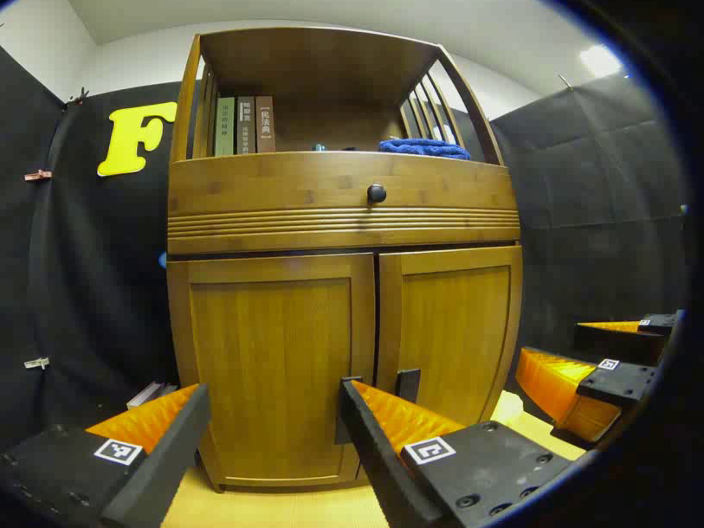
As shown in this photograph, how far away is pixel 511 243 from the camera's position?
43.3 centimetres

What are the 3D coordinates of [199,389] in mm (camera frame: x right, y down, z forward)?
(-81, 84, 125)

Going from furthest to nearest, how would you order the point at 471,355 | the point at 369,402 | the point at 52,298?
the point at 52,298, the point at 471,355, the point at 369,402

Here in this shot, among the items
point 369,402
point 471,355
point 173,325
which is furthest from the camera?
point 471,355

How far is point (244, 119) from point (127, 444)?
70.2cm

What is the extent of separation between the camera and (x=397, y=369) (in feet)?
1.287

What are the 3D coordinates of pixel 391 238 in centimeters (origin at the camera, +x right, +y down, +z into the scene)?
(5.6, -3.9, 38.3)

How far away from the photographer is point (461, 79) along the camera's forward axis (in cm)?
43.6

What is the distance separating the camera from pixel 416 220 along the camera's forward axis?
15.37 inches

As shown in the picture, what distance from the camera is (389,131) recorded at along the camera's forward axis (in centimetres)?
81.8

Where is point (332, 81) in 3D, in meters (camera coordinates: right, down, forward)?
(-0.011, -0.586, 0.636)

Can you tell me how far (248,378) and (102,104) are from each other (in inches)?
46.63

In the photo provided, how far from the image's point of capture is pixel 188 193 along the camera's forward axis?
0.318 m

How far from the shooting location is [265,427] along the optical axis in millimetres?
353

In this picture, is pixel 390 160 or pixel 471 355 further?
pixel 471 355

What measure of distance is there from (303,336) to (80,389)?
3.067ft

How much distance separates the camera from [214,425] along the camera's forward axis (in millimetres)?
330

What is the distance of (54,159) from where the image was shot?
18.24 inches

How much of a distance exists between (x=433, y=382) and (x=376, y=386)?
103 mm

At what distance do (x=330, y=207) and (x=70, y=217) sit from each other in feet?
2.835

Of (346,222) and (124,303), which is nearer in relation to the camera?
(346,222)

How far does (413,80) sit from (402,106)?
6.22 inches

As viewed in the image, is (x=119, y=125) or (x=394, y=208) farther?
(x=119, y=125)
